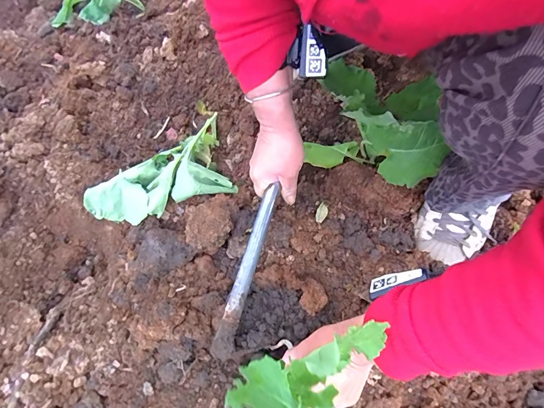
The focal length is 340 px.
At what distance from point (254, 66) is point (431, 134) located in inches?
9.11

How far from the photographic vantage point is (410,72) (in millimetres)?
617

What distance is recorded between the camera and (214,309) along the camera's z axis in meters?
0.46

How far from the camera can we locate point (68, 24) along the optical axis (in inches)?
29.75

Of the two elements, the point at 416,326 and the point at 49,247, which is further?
the point at 49,247

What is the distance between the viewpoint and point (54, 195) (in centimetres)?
54.4

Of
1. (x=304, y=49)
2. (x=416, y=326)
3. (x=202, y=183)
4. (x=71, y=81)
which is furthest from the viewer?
(x=71, y=81)

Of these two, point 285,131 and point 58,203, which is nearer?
point 285,131

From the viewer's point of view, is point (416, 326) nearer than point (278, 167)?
Yes

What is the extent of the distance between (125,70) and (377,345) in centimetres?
65.5

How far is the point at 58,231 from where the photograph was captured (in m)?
0.57

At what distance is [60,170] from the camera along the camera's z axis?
525 mm

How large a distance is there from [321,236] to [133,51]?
54.8 cm

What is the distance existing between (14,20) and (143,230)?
0.67 meters

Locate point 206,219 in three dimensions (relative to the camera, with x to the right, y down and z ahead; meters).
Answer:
(-0.090, 0.022, 0.472)

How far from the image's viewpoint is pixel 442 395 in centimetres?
41.5

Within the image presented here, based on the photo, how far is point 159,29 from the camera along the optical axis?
0.72 meters

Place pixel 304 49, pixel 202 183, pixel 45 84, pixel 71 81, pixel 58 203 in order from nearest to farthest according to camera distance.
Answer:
pixel 304 49
pixel 202 183
pixel 58 203
pixel 71 81
pixel 45 84

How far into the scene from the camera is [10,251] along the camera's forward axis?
53.8 centimetres

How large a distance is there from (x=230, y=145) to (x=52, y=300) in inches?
14.98

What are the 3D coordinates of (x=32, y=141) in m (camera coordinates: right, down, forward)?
(-0.380, -0.099, 0.547)

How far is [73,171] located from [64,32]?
16.85 inches

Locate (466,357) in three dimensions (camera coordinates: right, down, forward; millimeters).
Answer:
(147, 115, 258)
